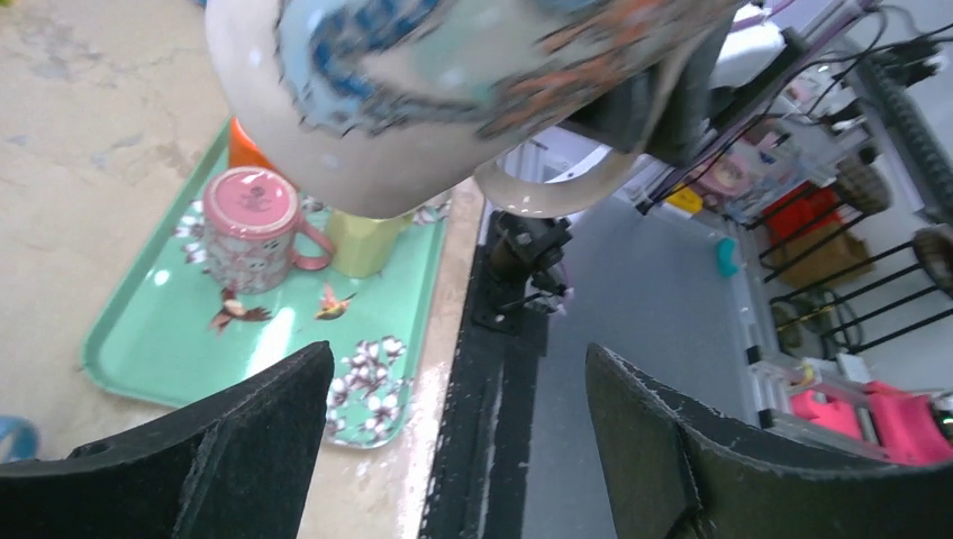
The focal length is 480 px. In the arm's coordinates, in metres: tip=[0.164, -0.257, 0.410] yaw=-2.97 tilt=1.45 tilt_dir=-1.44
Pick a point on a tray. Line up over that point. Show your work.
Tray: pixel (166, 353)
Spot straight below the gripper: (316, 519)
Error right in the picture ≈ -0.168 m
Error up in the picture ≈ 0.136 m
Picture right, in the arm's axes = (cos(yaw), sin(yaw)) = (cos(-2.97), sin(-2.97)) = (-0.985, -0.171)
Picture up, in the arm's axes = (-sin(yaw), cos(yaw)) = (0.171, -0.985)
Move = error right × picture right + error up × picture up = -0.168 × (-0.985, -0.171) + 0.136 × (0.171, -0.985) = (0.189, -0.105) m
New position = tip + move = (0.164, -0.257) + (0.189, -0.105) = (0.353, -0.362) m
Length of the move = √(0.189² + (-0.105)²) = 0.216 m
Lined up before the move (within 0.02 m)? 0.216 ≥ 0.02, so no
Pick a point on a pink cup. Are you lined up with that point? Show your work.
Pink cup: pixel (250, 199)
Spot straight below the gripper: (316, 519)
Error right in the picture ≈ -0.123 m
Error up in the picture ≈ 0.252 m
Picture right, in the arm's axes = (cos(yaw), sin(yaw)) = (cos(-2.97), sin(-2.97)) = (-0.985, -0.171)
Picture up, in the arm's axes = (-sin(yaw), cos(yaw)) = (0.171, -0.985)
Move = error right × picture right + error up × picture up = -0.123 × (-0.985, -0.171) + 0.252 × (0.171, -0.985) = (0.164, -0.227) m
New position = tip + move = (0.164, -0.257) + (0.164, -0.227) = (0.328, -0.484) m
Length of the move = √(0.164² + (-0.227)²) = 0.280 m
Lined up (within 0.02 m)? 0.280 ≥ 0.02, so no
